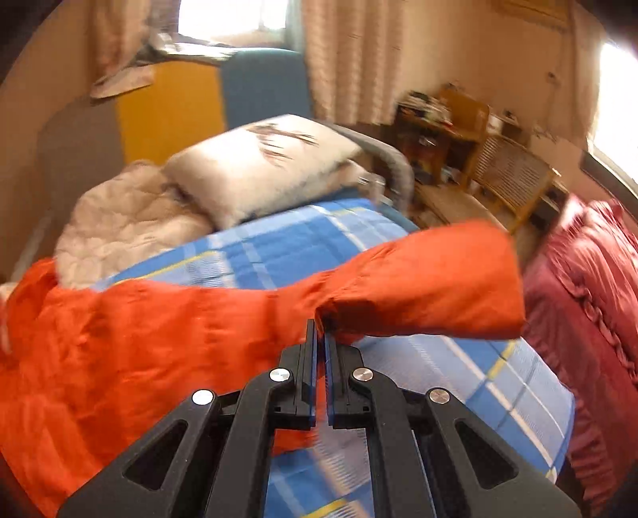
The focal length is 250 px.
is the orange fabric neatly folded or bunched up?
bunched up
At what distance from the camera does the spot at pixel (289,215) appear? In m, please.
0.378 meters.
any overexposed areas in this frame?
Yes, the windows are blown out to white.
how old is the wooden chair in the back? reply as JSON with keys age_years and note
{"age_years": null, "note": "can't tell the chair's age from a photo"}
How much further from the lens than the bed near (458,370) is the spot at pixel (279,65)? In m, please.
0.538 meters.
